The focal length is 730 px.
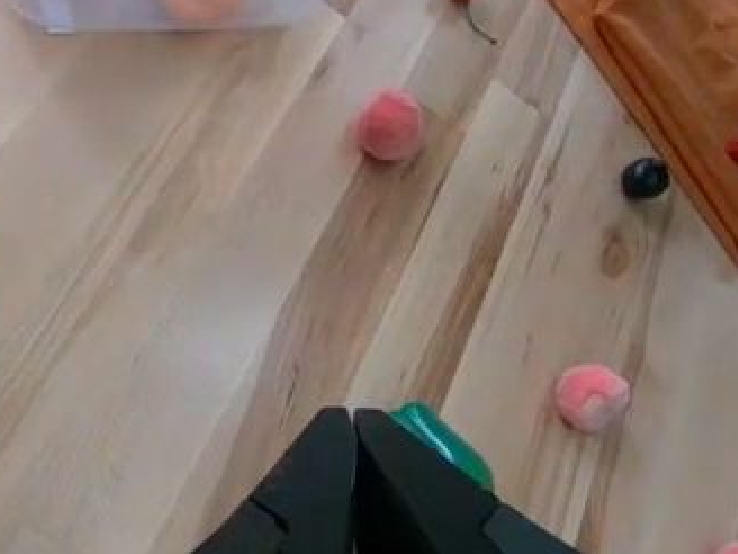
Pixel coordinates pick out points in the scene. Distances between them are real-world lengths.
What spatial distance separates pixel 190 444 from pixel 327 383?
0.067 metres

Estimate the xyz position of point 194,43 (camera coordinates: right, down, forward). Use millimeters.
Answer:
(-84, -111, 349)

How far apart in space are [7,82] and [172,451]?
6.72 inches

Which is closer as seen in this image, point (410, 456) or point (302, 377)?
point (410, 456)

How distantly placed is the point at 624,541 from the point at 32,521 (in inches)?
10.76

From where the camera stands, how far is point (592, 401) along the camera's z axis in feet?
1.151

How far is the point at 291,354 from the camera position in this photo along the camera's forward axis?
1.033ft

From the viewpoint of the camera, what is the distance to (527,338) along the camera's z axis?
1.240 ft

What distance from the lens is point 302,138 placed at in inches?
14.12

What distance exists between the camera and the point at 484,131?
41.5 cm

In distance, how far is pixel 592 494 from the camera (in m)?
0.363

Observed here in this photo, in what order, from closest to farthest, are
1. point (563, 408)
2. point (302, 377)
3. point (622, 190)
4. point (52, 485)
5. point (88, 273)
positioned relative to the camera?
point (52, 485)
point (88, 273)
point (302, 377)
point (563, 408)
point (622, 190)

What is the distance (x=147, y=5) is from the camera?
318 millimetres

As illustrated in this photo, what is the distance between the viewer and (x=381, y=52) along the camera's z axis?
403 mm

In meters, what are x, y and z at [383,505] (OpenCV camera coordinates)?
(0.002, 0.026, 0.082)

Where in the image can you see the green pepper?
[439, 444]

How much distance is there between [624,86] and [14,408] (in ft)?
1.328

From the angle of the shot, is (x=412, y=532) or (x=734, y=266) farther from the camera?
(x=734, y=266)
